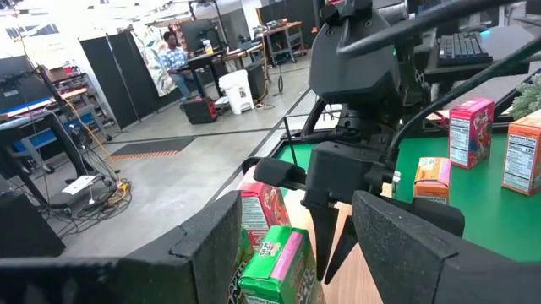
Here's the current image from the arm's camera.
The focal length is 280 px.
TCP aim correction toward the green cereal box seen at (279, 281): left by 1 centimeter, then down by 12 centimeters
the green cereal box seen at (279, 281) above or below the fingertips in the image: below
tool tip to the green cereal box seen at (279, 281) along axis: 8 centimeters
